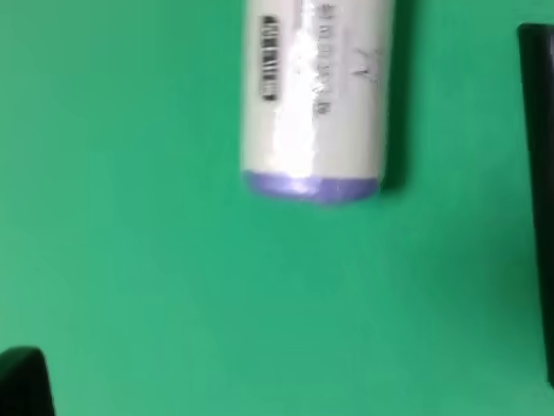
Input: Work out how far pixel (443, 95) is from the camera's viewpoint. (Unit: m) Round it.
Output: Estimated at 0.34 meters.
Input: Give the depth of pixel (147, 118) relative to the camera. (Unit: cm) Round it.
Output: Approximately 35 centimeters.
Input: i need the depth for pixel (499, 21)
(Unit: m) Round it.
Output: Approximately 0.33 meters.
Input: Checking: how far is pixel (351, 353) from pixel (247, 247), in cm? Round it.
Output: Looks like 7 centimeters.
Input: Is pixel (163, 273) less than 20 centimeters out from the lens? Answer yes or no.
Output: No
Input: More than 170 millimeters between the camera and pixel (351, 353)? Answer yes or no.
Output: Yes
